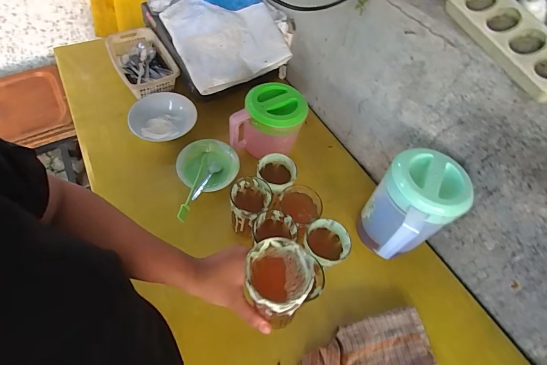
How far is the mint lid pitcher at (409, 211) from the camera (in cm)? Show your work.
Opposite edges: (358, 234), (461, 166)
Real span ≈ 22.9 cm
Span in the image = sqrt((461 - 358)^2 + (234 - 166)^2) = 123 px
Focal length ≈ 330 px
Depth = focal length * real span / span in the image = 330 * 22.9 / 123 = 61.4 cm
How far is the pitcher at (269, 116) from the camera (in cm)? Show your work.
Opposite edges: (229, 118), (307, 117)
Real span ≈ 18.5 cm
Span in the image = sqrt((307 - 229)^2 + (118 - 117)^2) = 78 px
Depth = focal length * real span / span in the image = 330 * 18.5 / 78 = 78.3 cm
